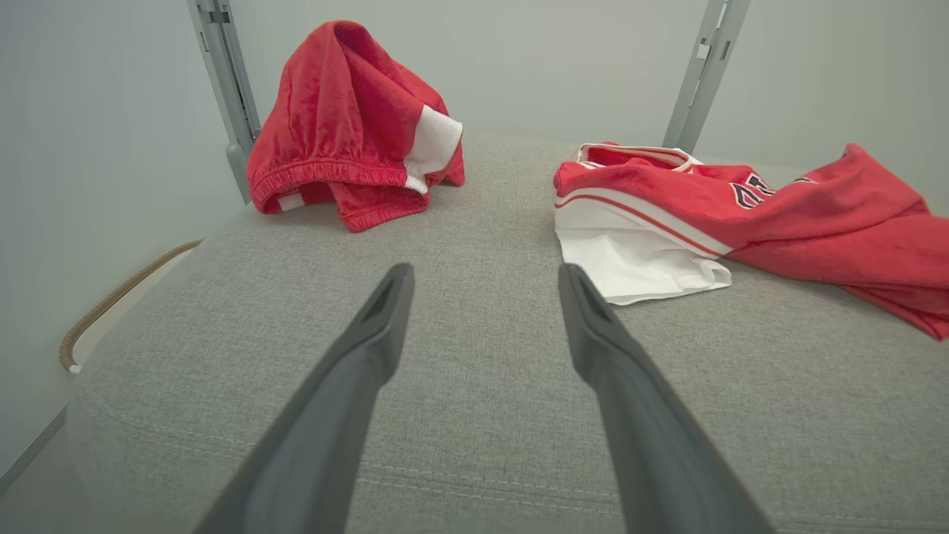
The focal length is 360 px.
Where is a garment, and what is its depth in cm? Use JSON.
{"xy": [357, 147], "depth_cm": 28.7}
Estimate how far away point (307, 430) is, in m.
0.06
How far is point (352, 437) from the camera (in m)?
0.07
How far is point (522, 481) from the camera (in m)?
0.19
